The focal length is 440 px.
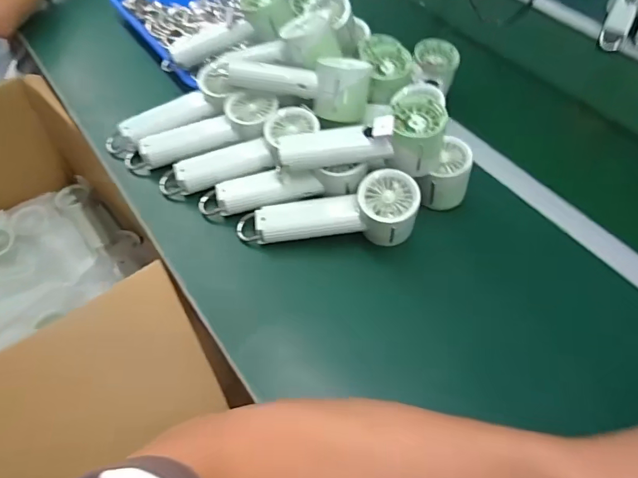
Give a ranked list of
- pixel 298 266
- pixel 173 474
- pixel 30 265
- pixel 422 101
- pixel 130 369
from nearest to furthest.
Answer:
pixel 173 474, pixel 422 101, pixel 130 369, pixel 298 266, pixel 30 265

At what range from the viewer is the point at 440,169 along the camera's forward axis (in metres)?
0.490

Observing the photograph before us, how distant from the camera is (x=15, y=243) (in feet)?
2.501

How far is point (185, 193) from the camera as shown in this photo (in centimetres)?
52.3

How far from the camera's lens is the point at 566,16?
2.677 feet

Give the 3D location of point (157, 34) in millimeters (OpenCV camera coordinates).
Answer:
(-254, -323, 699)

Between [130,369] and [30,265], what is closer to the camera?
[130,369]

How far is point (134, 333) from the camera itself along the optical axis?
502mm

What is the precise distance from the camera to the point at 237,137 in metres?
0.545

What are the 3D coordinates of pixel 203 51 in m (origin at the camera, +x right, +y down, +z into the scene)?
(-0.161, -0.263, 0.620)

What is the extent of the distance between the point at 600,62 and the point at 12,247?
3.636 feet

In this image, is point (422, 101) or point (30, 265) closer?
point (422, 101)

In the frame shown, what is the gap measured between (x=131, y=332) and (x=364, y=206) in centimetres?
29.7

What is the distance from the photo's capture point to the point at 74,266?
76.6cm

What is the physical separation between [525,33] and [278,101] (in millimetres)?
654

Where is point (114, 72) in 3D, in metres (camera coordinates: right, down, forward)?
(-0.436, -0.357, 0.950)

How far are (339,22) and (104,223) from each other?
54.9 cm

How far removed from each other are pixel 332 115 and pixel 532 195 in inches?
11.35

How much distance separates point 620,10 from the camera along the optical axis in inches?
31.68

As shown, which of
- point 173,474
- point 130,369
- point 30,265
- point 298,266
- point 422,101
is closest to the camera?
point 173,474

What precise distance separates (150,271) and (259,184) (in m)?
0.152

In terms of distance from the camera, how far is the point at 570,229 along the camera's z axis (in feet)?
1.791

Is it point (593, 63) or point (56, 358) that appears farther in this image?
point (593, 63)
